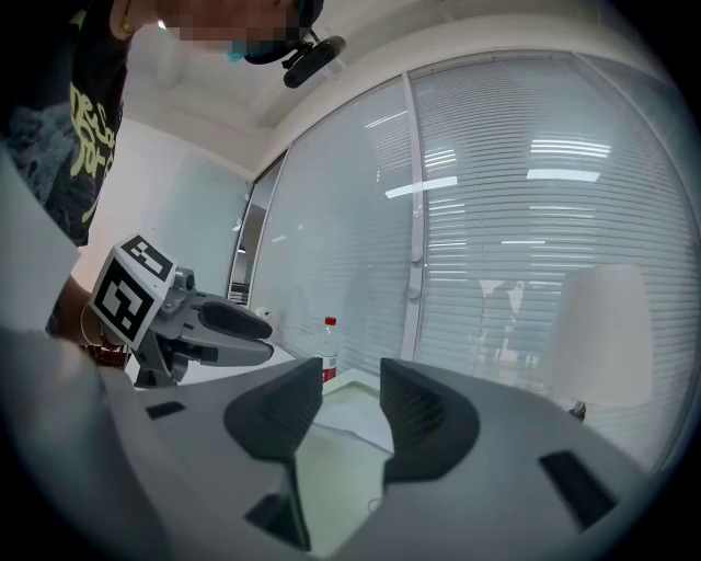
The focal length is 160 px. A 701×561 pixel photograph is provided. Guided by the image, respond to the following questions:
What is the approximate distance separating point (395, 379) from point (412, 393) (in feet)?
0.053

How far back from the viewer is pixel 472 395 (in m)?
0.046

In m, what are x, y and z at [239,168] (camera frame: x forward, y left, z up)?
(1.538, 1.322, 1.350)

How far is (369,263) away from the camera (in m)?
0.522

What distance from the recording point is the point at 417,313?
0.382 m

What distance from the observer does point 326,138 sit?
86.8cm

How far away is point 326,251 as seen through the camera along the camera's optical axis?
648mm

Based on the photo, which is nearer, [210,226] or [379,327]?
[379,327]

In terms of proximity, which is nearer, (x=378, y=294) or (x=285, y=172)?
(x=378, y=294)

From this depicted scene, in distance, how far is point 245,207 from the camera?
1.743 metres

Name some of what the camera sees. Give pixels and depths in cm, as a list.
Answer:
- paper [353, 423]: 29.8 cm

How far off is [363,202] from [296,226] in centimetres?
41.0

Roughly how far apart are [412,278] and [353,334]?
25.2 cm

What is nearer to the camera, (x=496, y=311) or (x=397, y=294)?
(x=496, y=311)

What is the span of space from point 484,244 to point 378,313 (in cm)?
33.5

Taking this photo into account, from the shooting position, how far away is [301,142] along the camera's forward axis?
1085 millimetres

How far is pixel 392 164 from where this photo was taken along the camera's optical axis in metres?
0.533

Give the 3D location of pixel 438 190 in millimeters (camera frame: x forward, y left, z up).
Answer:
(413, -259, 264)
